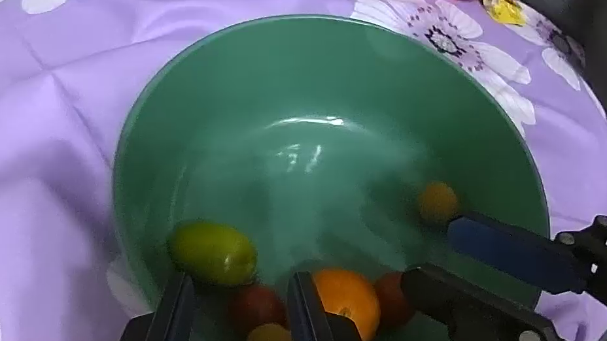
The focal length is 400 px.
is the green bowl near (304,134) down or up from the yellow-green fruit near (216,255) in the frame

up

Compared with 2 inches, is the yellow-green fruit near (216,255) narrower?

Yep

